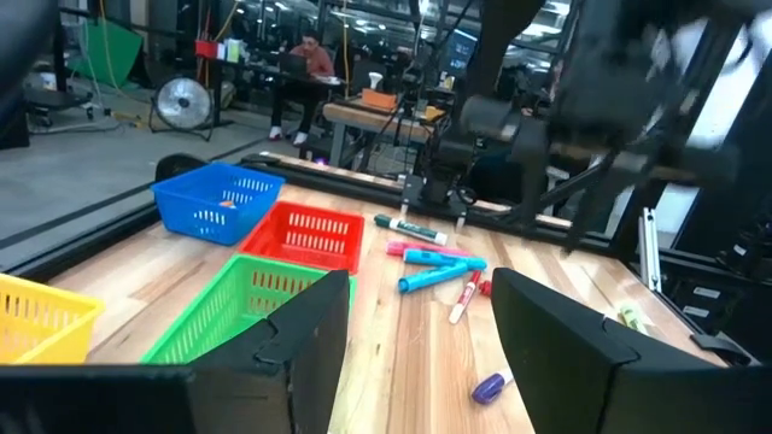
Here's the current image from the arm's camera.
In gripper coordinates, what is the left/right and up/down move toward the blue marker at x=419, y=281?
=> right: 2.5 centimetres; down: 17.4 centimetres
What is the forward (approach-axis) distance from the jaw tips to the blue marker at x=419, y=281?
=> 32.2 centimetres
